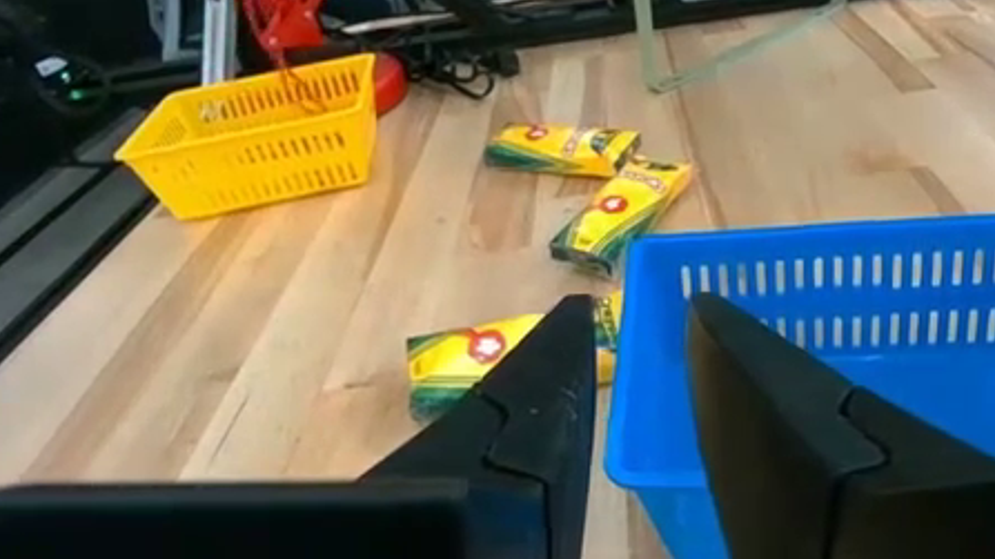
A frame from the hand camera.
Q1. Suppose a robot must pull the yellow bin at <237, 148>, not push it, so it lines up with the image centre. Which side of the yellow bin at <237, 148> should the gripper hold, left or right?
A1. Right.

Q2. Nudging the yellow bin at <237, 148> so it sits nearer the image's vertical centre line means moving it which way, right or left?
A2. Right.

